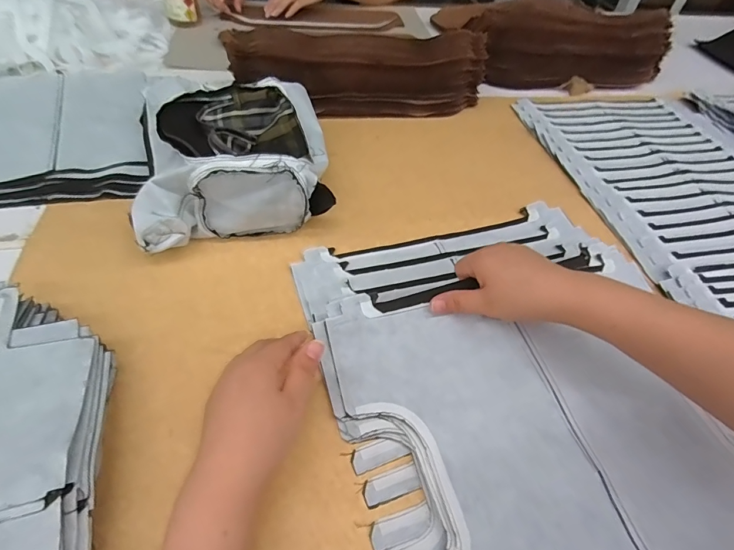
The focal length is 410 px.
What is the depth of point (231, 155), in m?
0.450
